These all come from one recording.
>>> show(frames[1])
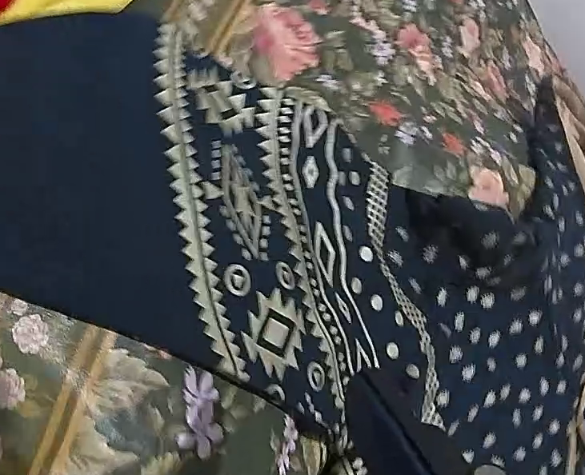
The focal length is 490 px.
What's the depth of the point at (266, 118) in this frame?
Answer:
about 0.223 meters
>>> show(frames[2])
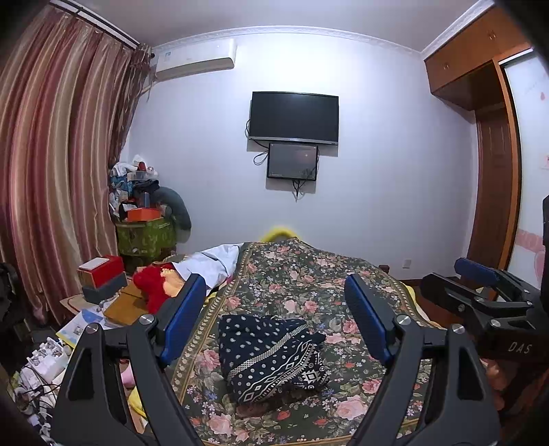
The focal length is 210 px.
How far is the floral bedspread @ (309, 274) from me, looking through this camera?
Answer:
about 0.940 meters
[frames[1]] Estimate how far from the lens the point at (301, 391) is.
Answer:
about 0.188 meters
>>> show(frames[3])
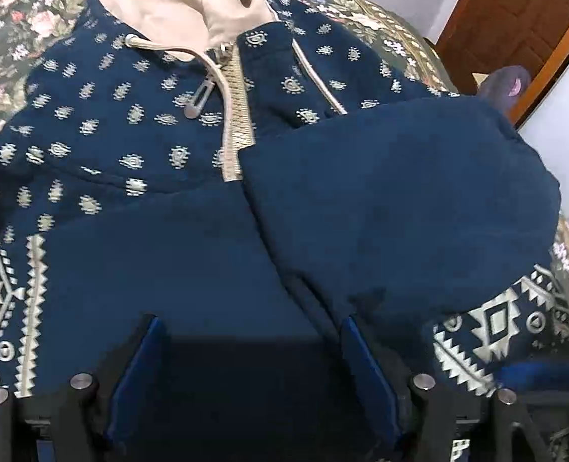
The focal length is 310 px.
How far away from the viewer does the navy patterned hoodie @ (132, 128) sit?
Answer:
about 0.148 meters
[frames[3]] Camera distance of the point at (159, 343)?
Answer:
about 0.100 meters
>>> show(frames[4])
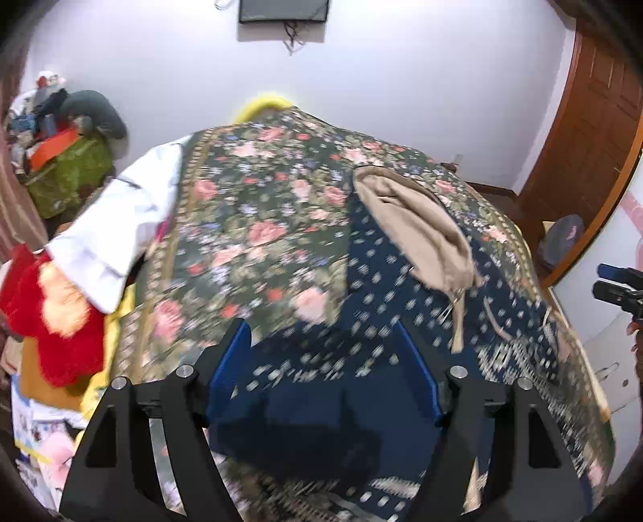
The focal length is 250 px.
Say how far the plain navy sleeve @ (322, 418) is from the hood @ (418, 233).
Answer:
about 0.286 meters
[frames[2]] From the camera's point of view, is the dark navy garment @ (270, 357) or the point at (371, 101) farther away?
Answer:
the point at (371, 101)
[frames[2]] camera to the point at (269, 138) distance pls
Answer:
about 1.635 meters
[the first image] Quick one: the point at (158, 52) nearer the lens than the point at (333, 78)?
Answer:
yep
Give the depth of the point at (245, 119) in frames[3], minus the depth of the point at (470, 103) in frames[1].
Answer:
-0.226 meters
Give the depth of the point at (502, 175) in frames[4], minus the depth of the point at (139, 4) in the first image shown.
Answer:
1.427 meters
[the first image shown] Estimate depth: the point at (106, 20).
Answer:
about 0.189 meters
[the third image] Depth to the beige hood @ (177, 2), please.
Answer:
about 0.195 meters
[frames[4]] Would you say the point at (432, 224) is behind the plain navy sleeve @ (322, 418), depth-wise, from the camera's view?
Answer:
yep
